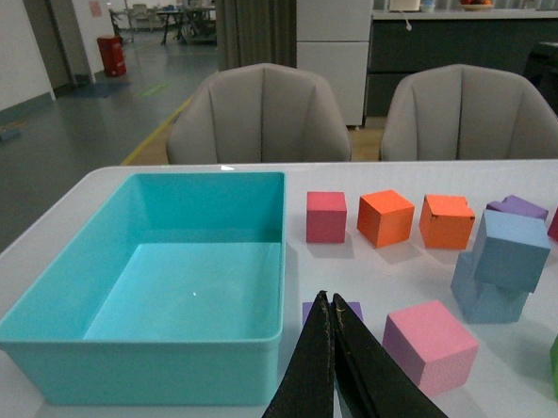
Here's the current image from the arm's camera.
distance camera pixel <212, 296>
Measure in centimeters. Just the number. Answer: 48.1
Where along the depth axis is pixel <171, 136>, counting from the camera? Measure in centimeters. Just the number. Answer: 96.7
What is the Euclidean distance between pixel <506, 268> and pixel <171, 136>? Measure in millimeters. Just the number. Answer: 815
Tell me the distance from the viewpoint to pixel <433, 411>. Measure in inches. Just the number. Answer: 2.4
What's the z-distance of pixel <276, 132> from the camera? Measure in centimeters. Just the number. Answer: 104.7
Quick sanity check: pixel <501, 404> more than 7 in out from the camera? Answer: yes
